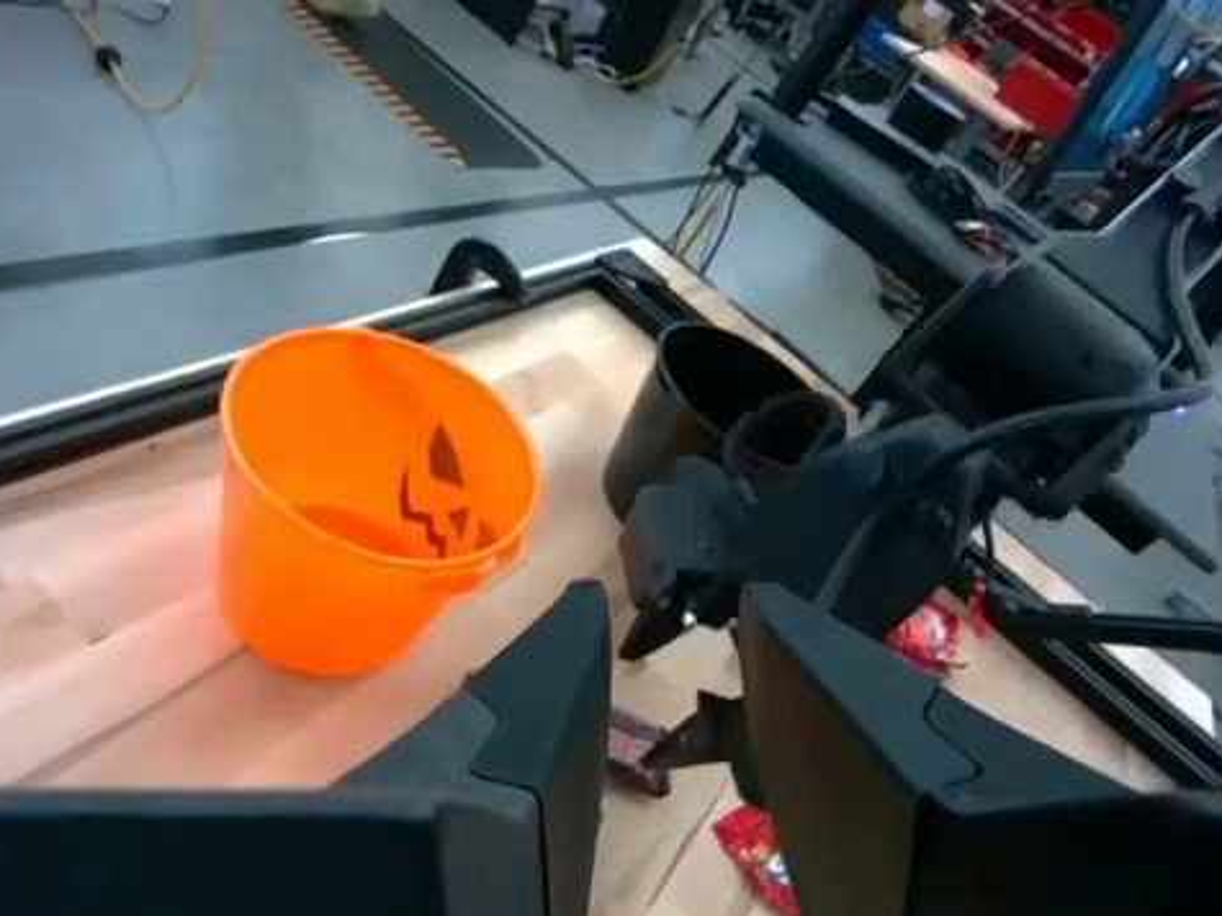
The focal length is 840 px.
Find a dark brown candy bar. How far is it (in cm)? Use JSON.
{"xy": [636, 780], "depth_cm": 44.3}
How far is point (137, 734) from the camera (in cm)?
34.8
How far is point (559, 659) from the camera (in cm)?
8.1
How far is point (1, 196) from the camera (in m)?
1.798
